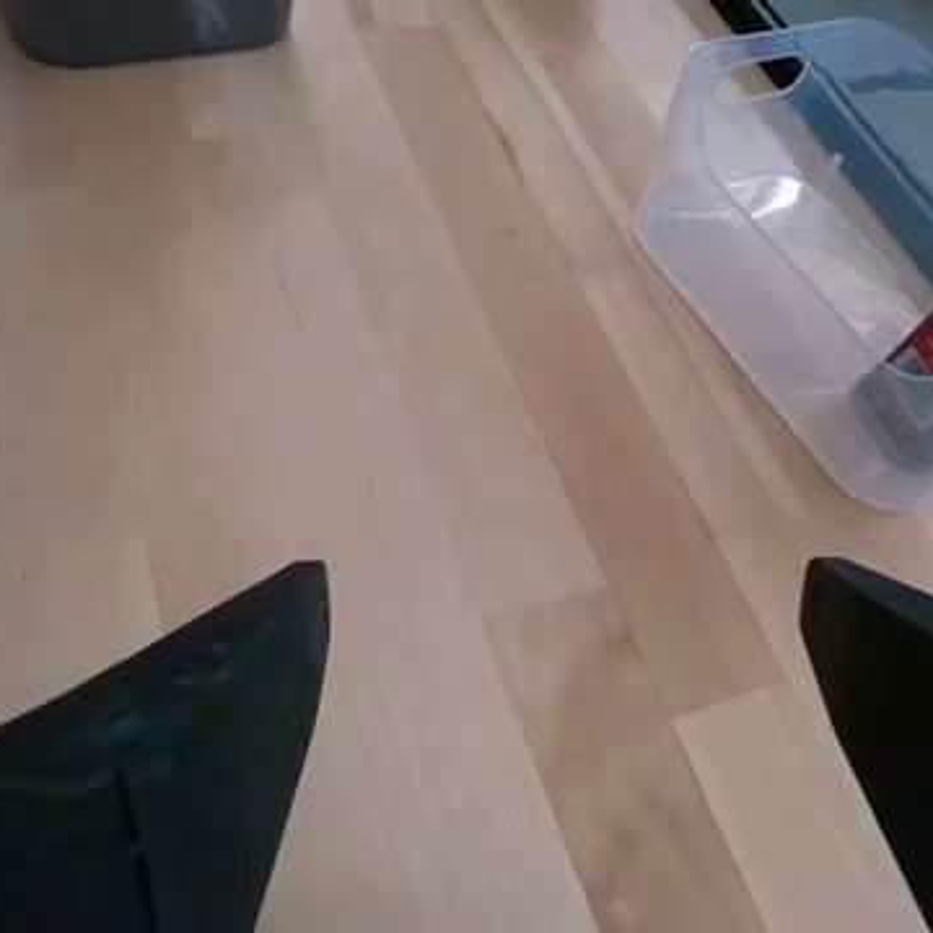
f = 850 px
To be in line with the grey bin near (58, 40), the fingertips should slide 18.9 cm left.
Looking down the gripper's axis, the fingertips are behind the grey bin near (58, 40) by 29.6 cm.
